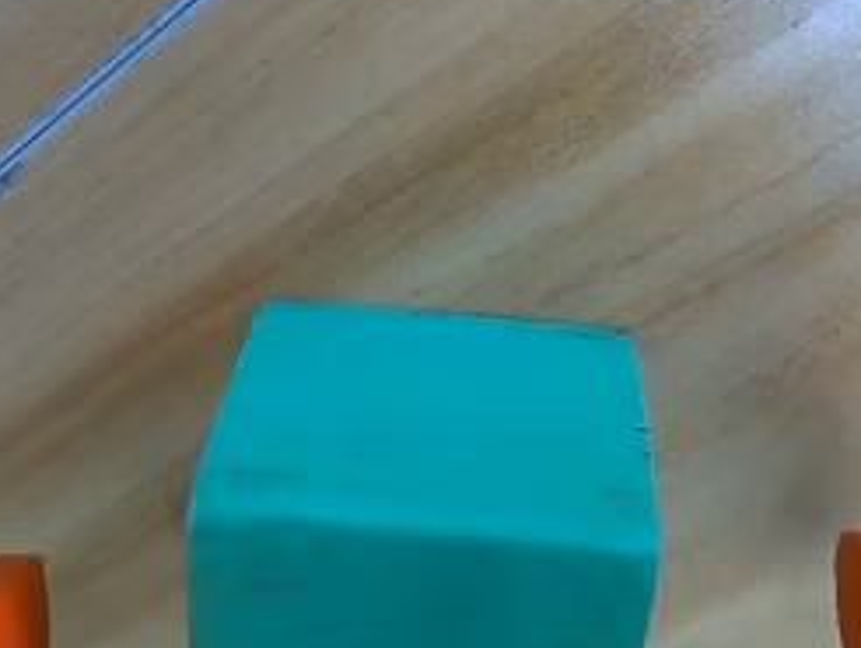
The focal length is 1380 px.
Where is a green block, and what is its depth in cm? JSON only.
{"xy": [425, 579], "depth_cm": 11.8}
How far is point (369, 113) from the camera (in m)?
0.136
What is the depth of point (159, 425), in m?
0.159
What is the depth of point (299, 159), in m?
0.140
